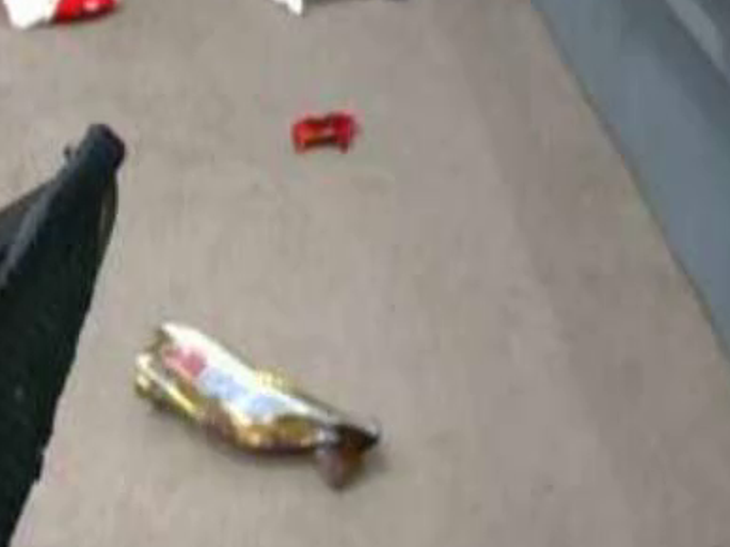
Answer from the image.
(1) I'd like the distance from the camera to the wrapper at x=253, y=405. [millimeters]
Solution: 694 mm
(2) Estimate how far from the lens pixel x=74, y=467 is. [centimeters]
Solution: 68.3 cm
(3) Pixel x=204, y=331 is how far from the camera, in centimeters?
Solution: 78.1 cm
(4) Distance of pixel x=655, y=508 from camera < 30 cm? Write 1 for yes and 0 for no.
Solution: 0
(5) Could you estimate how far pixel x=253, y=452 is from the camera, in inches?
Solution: 27.0 in
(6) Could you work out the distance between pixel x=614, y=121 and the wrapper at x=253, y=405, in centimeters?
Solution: 49.6 cm
